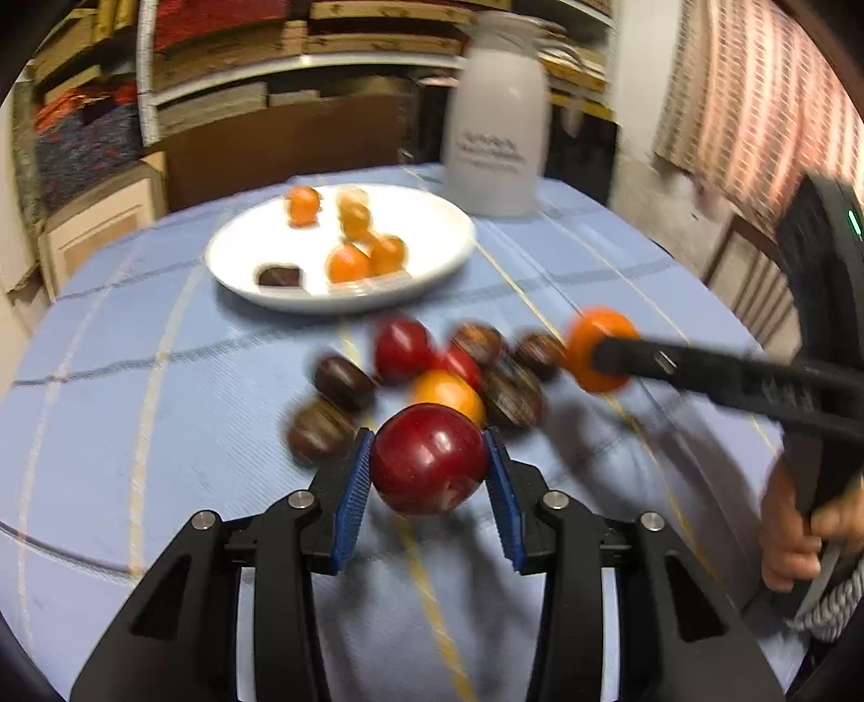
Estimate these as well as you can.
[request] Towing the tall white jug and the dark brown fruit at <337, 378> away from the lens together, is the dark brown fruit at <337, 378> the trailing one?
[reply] Yes.
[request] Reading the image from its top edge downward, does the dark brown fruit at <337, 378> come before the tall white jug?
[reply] No.
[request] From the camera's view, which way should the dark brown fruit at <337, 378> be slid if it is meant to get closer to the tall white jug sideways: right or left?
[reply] Right.
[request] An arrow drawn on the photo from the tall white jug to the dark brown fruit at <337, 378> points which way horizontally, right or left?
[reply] Left.
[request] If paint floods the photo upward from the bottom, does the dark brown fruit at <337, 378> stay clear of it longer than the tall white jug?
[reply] No.
